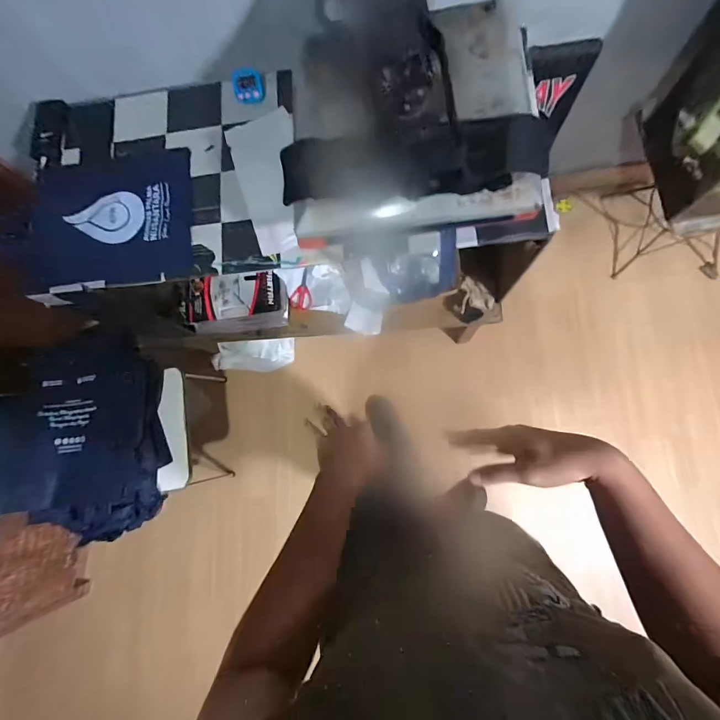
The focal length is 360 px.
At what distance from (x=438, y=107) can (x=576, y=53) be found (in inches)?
28.43

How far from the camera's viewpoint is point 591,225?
155.5 centimetres

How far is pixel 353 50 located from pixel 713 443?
5.713 ft

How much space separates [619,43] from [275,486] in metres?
2.162

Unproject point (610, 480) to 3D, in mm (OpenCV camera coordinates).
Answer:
(246, 118, 349)

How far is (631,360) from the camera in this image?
54.18 inches

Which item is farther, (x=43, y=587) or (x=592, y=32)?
(x=592, y=32)

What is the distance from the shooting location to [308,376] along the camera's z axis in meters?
1.605

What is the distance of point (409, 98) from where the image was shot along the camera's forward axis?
0.545 m

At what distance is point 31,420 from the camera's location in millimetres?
1078

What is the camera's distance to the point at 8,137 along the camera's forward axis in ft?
3.702

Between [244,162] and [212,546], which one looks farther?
[212,546]

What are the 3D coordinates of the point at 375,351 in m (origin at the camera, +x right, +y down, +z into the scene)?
(0.069, -0.038, 1.567)

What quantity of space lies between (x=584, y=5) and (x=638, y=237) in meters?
1.045

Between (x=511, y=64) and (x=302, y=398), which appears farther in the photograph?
(x=302, y=398)

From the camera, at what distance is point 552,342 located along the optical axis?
1.392 m

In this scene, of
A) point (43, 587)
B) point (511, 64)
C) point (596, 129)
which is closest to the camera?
point (511, 64)

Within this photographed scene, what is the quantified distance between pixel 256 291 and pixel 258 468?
0.798 metres

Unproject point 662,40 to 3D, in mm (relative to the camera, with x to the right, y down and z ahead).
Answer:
(1004, -1061, 1179)

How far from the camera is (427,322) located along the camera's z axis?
1203 mm

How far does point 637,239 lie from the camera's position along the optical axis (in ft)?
4.569

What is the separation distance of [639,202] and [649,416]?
0.821 metres

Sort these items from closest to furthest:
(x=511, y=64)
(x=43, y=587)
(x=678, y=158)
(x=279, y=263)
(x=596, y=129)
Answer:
(x=511, y=64)
(x=279, y=263)
(x=678, y=158)
(x=43, y=587)
(x=596, y=129)
